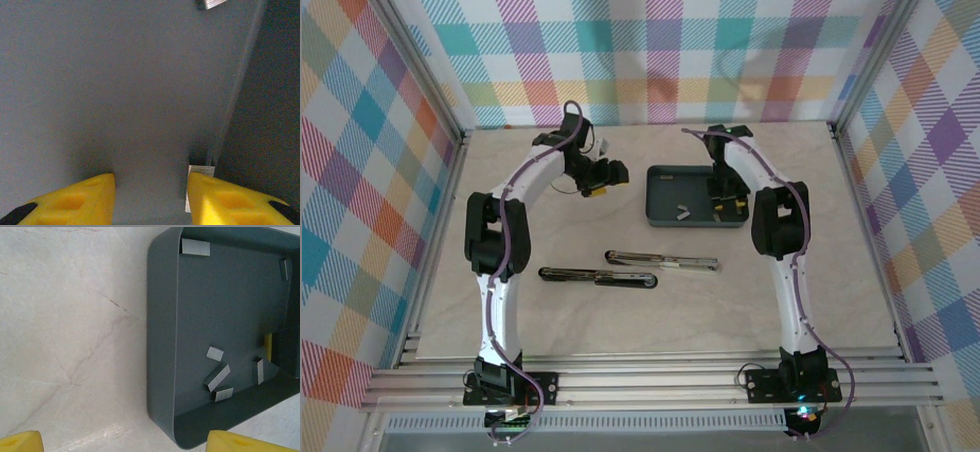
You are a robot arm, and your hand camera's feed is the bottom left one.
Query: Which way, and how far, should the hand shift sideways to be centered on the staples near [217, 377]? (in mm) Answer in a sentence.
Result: The off-center distance of the staples near [217, 377] from the gripper centerline is 102 millimetres to the right.
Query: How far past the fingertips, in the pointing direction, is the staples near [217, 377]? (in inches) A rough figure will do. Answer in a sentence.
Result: The remaining forward travel before the fingers are even with the staples near [217, 377] is 6 inches.
